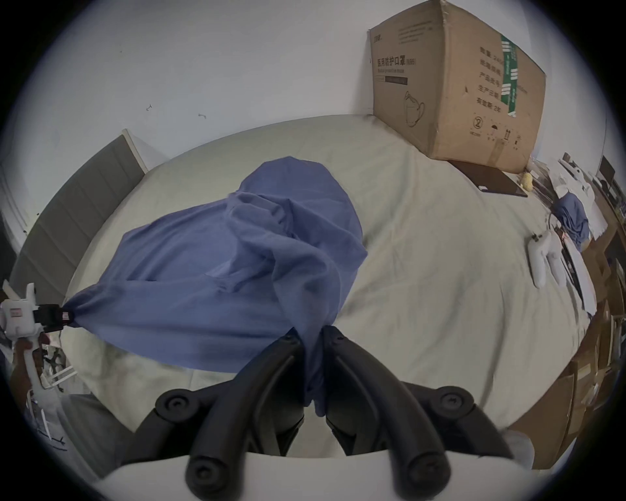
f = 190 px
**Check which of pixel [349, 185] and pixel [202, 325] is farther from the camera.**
Pixel [349, 185].

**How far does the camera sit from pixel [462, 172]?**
360 millimeters.

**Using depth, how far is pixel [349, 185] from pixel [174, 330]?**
373 millimeters.

